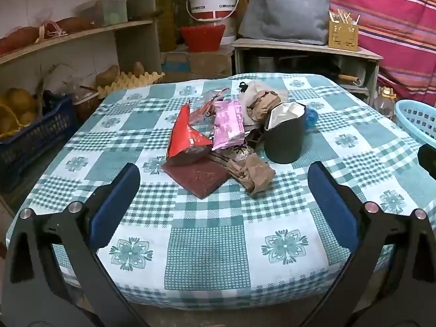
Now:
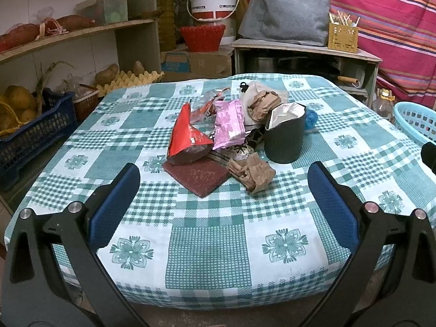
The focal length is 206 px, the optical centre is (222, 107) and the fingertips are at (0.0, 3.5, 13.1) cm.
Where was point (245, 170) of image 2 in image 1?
[244, 170]
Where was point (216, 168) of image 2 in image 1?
[216, 169]
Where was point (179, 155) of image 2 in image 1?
[178, 156]
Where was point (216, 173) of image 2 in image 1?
[216, 173]
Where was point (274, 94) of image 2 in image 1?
[273, 94]
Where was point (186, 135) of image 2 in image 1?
[186, 135]
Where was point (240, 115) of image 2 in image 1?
[239, 116]
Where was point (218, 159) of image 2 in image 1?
[217, 160]
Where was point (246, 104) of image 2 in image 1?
[246, 104]
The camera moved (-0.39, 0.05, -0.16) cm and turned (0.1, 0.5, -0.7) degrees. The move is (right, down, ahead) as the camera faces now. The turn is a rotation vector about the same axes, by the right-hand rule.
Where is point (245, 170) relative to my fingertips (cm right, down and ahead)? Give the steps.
Same point in image 1: (244, 170)
Lens distortion: small
With the camera's turn undone = (244, 170) rotated by (-0.1, -0.5, 0.7) degrees = (241, 171)
Parallax in x = 241 − 245 = -4 px, too small to triangulate
Depth by eye ≈ 22.6 cm
Right of the camera ≈ 2.7 cm
Down from the camera ≈ 7.1 cm
Offset = (right, down, depth) − fingertips = (2.7, 7.1, 22.6) − (0.0, 3.5, 13.1) = (2.7, 3.6, 9.5) cm
Would closing now pinch that exact spot? no
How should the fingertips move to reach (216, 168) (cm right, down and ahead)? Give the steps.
Same point in image 1: (216, 169)
Lens distortion: small
With the camera's turn undone = (216, 169) rotated by (-0.1, -0.5, 0.7) degrees = (213, 169)
Parallax in x = 213 − 216 = -3 px, too small to triangulate
Depth by eye ≈ 26.1 cm
Right of the camera ≈ -0.7 cm
Down from the camera ≈ 8.0 cm
Offset = (right, down, depth) − fingertips = (-0.7, 8.0, 26.1) − (0.0, 3.5, 13.1) = (-0.7, 4.5, 13.0) cm
Would closing now pinch that exact spot? no
